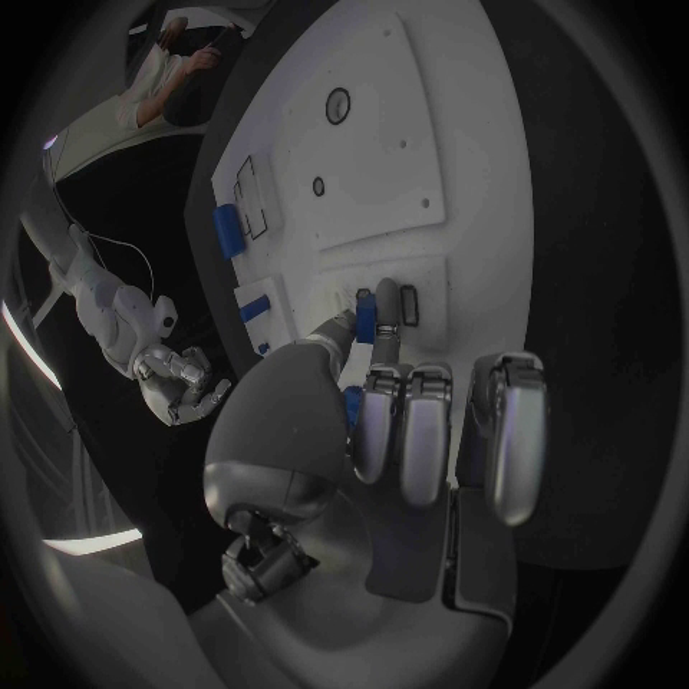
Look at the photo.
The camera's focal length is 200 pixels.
point (402, 303) minus point (445, 151) depth: 0.049 meters
point (396, 250) z-depth: 0.121 meters
the board located at (431, 160) depth (from camera): 0.078 meters
